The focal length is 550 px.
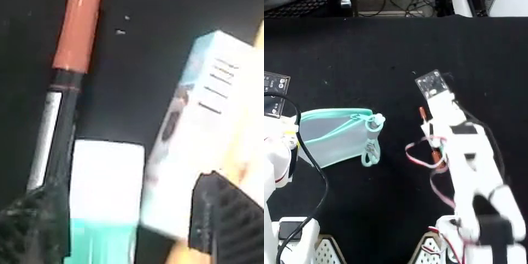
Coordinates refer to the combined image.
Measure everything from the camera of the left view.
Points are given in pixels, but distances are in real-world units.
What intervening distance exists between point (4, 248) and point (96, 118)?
0.06m

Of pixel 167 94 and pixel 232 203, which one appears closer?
pixel 232 203

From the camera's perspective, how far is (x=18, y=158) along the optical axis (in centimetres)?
15.8

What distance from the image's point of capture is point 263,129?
6.26 inches

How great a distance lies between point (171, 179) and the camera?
0.495 feet

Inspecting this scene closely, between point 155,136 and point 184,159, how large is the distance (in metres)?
0.02

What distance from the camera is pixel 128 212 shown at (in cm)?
14.9

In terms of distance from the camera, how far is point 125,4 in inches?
6.46

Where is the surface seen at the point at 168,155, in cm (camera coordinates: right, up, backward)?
(1.0, -0.7, -15.2)

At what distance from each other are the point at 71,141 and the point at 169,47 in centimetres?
4.2

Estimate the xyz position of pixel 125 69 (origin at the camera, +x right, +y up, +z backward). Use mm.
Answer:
(-2, 19, -164)

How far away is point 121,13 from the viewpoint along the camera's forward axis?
0.537 feet

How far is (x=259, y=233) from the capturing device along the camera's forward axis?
10.8 cm

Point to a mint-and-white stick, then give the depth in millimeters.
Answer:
(99, 240), 146 millimeters

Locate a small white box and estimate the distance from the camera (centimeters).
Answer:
(202, 125), 15.3 centimeters

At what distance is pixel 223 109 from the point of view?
156 mm

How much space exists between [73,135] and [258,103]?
0.179ft

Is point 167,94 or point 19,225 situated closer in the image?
point 19,225
